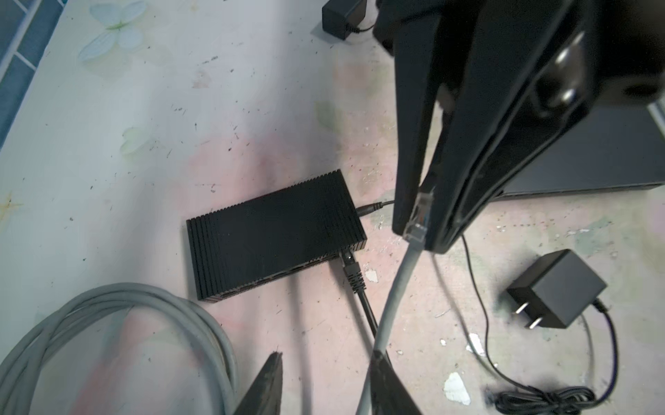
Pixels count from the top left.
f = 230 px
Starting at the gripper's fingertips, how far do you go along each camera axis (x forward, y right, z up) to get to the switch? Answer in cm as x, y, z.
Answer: (10.2, -4.1, 4.3)
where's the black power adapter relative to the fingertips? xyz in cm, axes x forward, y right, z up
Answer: (8.3, 17.8, 0.6)
